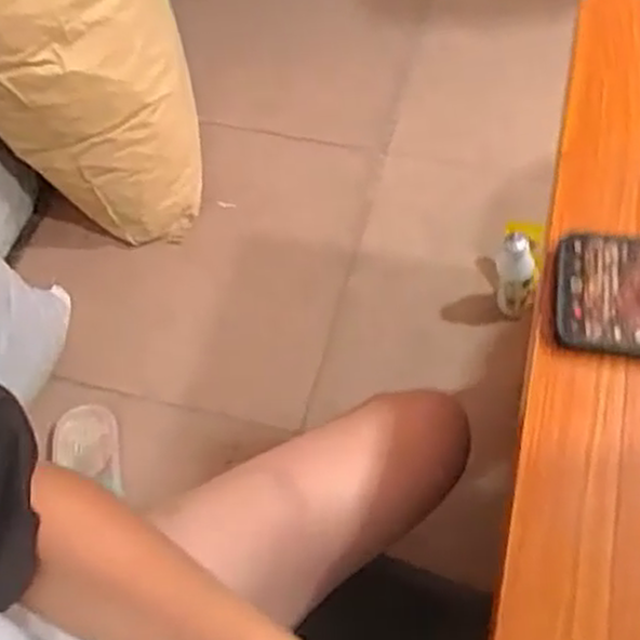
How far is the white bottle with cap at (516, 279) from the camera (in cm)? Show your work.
Edges: (516, 230), (516, 317)
Real span ≈ 12.0 cm
Span in pixels = 317 - 230 = 87 px
Focal length ≈ 830 px
Depth = focal length * real span / span in pixels = 830 * 12.0 / 87 = 114.5 cm
